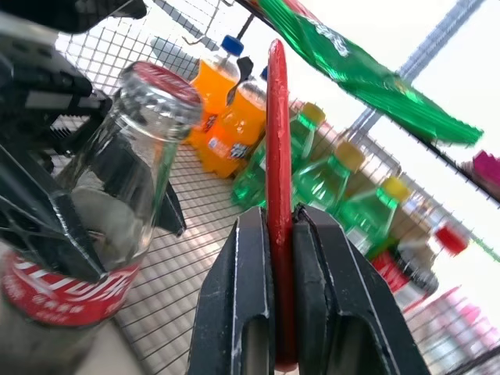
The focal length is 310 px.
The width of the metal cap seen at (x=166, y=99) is three centimetres.
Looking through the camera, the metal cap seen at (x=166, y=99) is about twelve centimetres away.
